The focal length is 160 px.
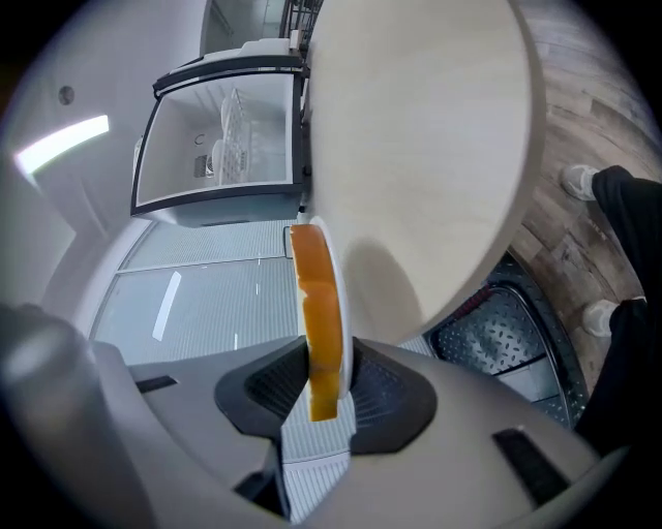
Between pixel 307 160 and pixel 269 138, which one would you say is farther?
pixel 269 138

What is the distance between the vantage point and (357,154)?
134 millimetres

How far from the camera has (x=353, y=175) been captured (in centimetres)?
14.9

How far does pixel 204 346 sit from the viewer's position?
0.593 metres

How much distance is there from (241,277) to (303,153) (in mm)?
808

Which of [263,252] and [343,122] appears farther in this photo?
[263,252]

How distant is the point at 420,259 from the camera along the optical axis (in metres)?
0.082

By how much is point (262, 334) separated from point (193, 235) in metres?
1.113

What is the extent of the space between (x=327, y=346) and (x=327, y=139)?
0.285 metres

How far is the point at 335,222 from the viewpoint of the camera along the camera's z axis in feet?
0.734

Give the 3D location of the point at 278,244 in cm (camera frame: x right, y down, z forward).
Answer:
(-37.7, -15.3, 111.9)

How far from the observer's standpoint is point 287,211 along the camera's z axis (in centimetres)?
49.6

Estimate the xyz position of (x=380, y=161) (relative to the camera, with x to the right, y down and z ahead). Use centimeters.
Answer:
(3.8, -7.9, 10.4)

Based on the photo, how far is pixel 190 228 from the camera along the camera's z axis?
114.3 cm

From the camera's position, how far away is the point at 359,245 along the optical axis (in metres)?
0.157

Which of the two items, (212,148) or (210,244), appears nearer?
(212,148)

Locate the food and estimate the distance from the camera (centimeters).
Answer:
[316,309], 9.4 centimeters

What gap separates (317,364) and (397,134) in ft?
0.522
